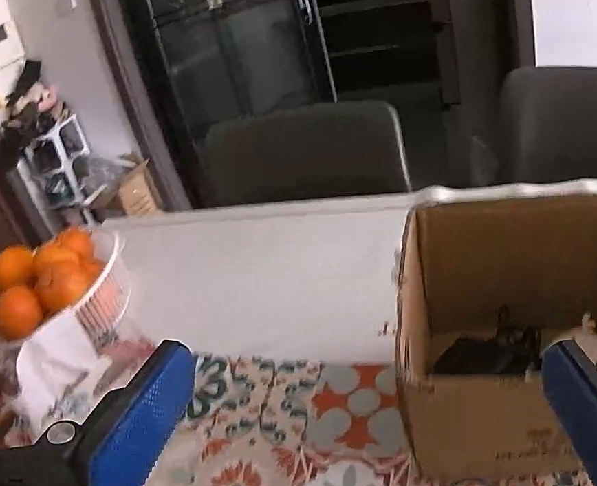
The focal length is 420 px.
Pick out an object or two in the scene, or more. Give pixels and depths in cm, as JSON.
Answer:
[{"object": "basket", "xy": [100, 299], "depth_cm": 50.3}, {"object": "worktop", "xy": [250, 266], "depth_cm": 57.2}]

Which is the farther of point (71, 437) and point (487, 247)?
point (487, 247)

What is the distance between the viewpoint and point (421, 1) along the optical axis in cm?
266.7

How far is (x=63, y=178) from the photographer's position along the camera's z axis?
5.671ft

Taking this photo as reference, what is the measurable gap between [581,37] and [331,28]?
2.340m

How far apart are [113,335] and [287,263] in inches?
9.54

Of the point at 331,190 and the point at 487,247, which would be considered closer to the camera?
the point at 487,247

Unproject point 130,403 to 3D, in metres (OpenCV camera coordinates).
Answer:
(-0.039, 0.036, 0.086)

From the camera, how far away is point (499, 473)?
0.247 m

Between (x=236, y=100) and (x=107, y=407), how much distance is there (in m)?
1.706

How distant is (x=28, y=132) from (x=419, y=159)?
77.17 inches

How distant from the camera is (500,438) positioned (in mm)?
207

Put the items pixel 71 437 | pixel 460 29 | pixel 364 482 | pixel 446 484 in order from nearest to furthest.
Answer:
pixel 71 437 → pixel 446 484 → pixel 364 482 → pixel 460 29

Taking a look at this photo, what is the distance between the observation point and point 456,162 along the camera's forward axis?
1646 mm

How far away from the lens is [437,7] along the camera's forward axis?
132.4cm

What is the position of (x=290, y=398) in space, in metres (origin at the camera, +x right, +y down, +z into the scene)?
(-0.011, 0.146, 0.382)

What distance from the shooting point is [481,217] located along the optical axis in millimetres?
285

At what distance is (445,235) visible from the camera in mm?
304
